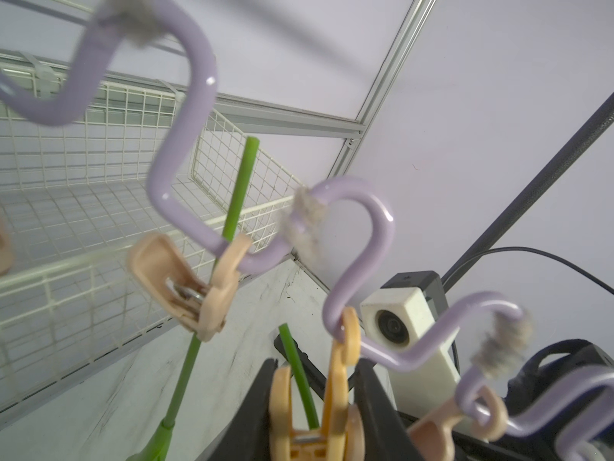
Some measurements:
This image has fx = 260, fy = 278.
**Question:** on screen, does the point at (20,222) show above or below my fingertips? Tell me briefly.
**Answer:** The point at (20,222) appears above the fingertips in the frame.

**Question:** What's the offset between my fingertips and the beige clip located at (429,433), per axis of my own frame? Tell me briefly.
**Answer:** Estimate: 4.7 centimetres right, 3.3 centimetres down and 0.2 centimetres back.

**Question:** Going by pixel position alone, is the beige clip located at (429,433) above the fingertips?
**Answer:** No.

